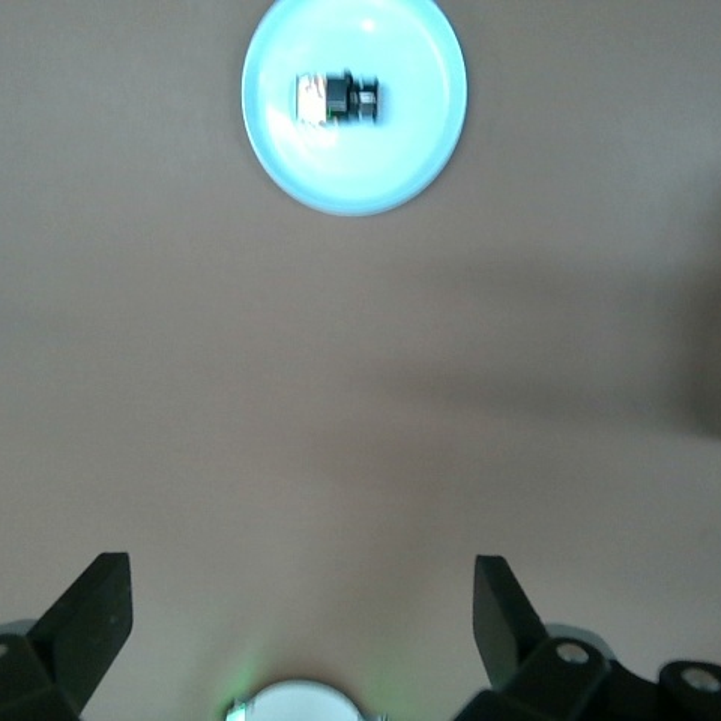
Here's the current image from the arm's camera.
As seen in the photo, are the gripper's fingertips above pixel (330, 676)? Yes.
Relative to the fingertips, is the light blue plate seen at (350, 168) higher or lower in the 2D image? In the 2D image, the light blue plate seen at (350, 168) appears higher than the fingertips.
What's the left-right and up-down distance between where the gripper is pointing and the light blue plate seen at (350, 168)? That's 1.9 centimetres to the right and 20.3 centimetres up.
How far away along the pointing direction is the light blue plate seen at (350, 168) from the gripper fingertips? The light blue plate seen at (350, 168) is 35.7 centimetres ahead.
